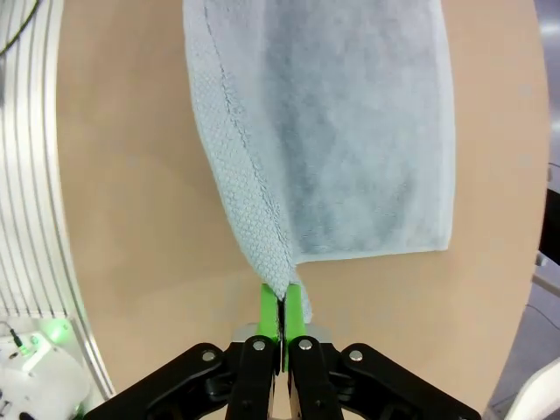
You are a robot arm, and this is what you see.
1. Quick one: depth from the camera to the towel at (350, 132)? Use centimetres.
27.8 centimetres.
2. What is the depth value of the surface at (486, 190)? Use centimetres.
31.3 centimetres.
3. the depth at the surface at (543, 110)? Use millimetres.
303 millimetres.
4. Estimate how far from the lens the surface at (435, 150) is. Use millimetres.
293 millimetres.
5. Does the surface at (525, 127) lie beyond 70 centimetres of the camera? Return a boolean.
False
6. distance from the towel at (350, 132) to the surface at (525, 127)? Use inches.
9.8 inches.
